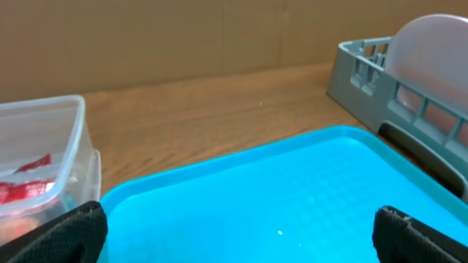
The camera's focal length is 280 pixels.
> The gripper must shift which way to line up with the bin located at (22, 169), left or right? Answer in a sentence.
Relative to the gripper, the bin located at (22, 169) is on the left.
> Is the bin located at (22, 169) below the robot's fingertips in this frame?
No.
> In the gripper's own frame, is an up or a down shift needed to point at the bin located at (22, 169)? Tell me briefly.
You'd move down.
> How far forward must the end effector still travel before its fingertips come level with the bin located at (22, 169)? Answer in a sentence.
The remaining forward travel before the fingers are even with the bin located at (22, 169) is 242 mm.
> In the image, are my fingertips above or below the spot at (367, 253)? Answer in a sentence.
In the image, the fingertips are above the spot at (367, 253).
